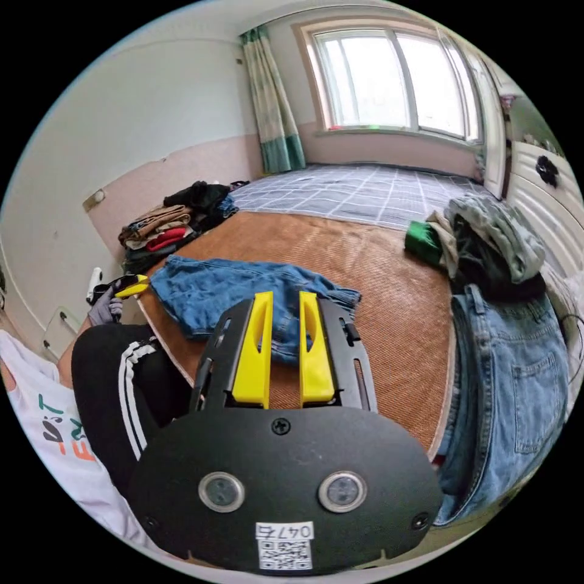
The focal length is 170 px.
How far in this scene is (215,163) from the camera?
4.771 ft

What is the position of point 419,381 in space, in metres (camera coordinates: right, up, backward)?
(0.223, -0.151, -0.232)

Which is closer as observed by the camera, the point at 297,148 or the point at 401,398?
the point at 401,398

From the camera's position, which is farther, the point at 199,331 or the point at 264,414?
the point at 199,331

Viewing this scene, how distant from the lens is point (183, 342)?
0.382 meters

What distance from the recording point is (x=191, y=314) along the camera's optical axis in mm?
390

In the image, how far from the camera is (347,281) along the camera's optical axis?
431 millimetres

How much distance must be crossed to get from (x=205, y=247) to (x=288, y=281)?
547 mm

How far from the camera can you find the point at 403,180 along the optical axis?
103.3cm

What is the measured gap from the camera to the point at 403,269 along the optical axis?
16.23 inches

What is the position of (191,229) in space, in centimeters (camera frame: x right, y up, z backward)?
(-55.8, 36.9, -79.7)

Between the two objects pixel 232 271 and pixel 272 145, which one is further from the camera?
pixel 272 145

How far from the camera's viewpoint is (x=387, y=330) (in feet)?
1.028

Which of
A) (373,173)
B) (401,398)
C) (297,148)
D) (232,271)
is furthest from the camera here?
(297,148)

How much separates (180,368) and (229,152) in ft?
7.473

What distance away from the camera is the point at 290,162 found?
1.782 metres

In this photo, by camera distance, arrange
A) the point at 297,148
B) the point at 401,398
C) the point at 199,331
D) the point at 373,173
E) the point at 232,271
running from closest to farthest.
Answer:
the point at 401,398 → the point at 199,331 → the point at 232,271 → the point at 373,173 → the point at 297,148

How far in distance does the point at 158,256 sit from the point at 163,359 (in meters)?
0.601

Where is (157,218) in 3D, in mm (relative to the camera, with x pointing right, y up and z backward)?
(-651, 370, -609)

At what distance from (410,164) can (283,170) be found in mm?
1528

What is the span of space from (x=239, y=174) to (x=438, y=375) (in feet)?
8.062

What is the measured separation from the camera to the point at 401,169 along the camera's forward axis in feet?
4.429

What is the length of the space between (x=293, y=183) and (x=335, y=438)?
1590 mm
